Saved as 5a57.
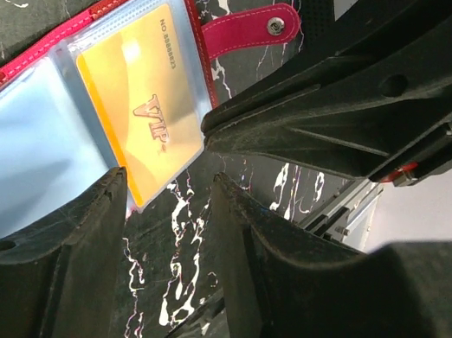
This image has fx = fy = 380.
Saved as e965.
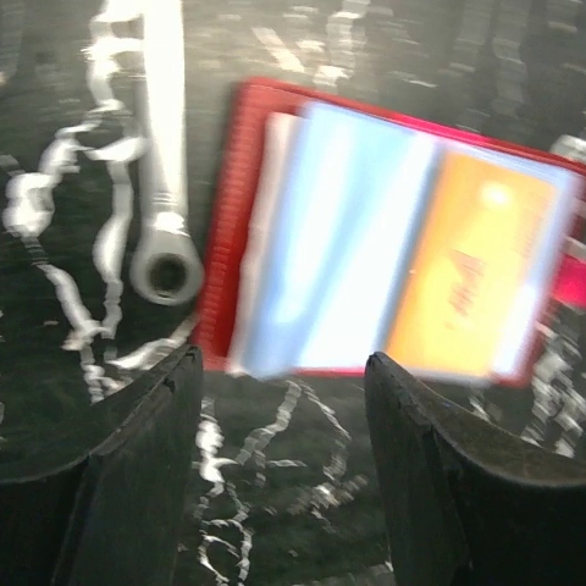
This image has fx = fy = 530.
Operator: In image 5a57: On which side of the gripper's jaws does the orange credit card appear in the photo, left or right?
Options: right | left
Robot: left
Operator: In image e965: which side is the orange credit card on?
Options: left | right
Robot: right
